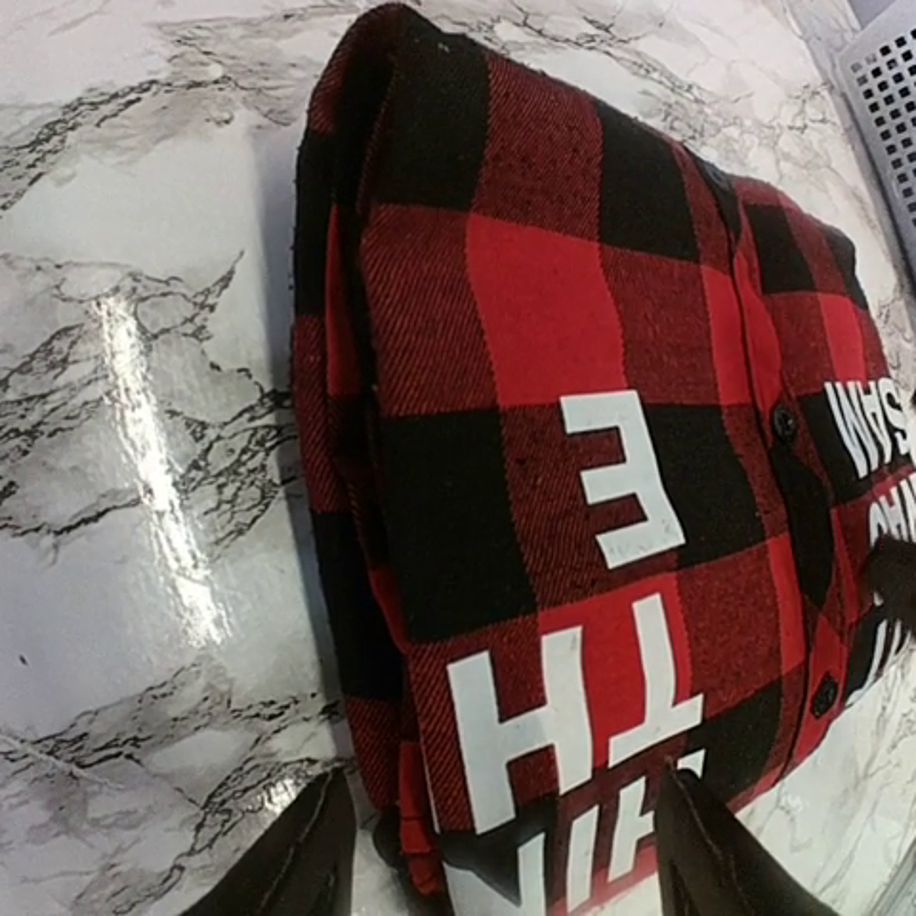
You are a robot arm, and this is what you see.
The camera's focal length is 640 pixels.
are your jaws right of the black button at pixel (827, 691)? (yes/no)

no

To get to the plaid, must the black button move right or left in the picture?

left

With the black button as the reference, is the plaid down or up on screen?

up

